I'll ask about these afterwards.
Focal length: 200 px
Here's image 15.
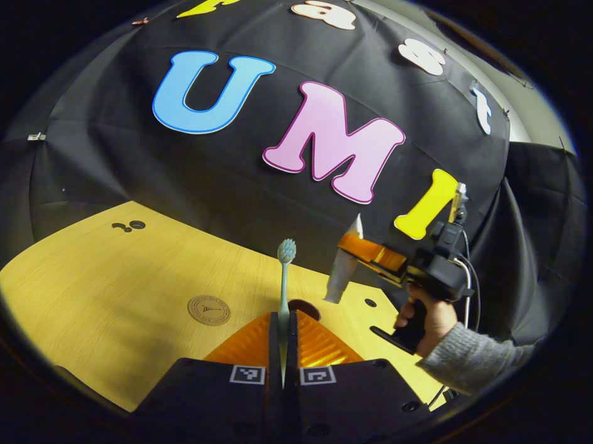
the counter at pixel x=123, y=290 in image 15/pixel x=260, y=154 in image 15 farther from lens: pixel x=260, y=154 in image 15
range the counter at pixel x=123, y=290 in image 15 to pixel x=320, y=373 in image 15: 43 centimetres
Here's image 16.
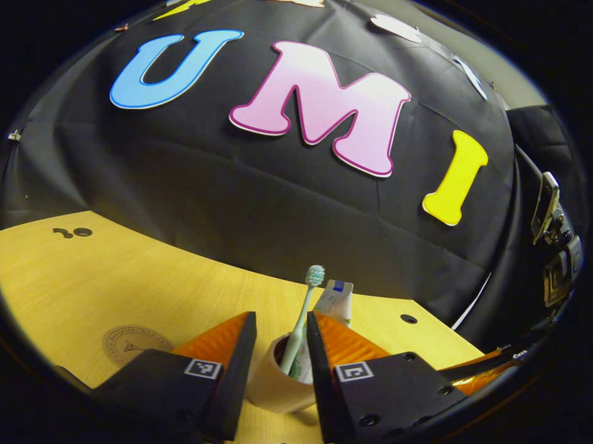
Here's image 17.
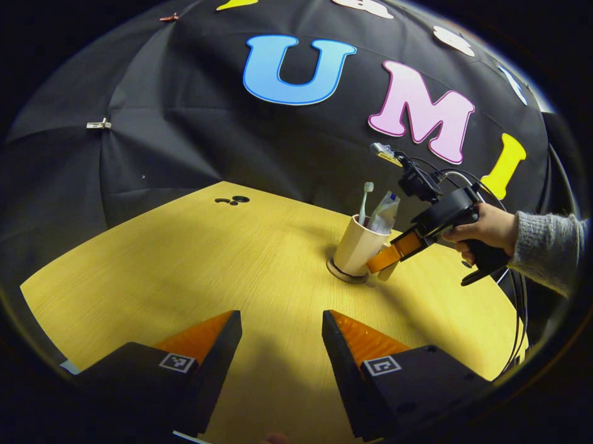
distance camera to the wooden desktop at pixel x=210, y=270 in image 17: 28 centimetres
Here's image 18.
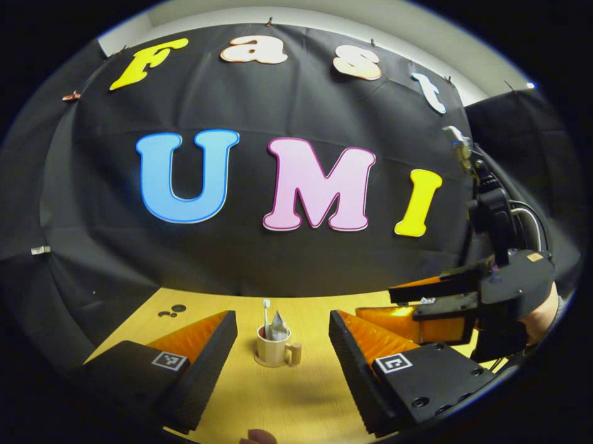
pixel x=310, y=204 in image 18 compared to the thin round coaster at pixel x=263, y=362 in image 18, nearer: the thin round coaster at pixel x=263, y=362 in image 18
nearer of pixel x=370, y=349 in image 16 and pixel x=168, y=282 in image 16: pixel x=370, y=349 in image 16
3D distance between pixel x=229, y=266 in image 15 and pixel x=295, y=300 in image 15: 26 centimetres
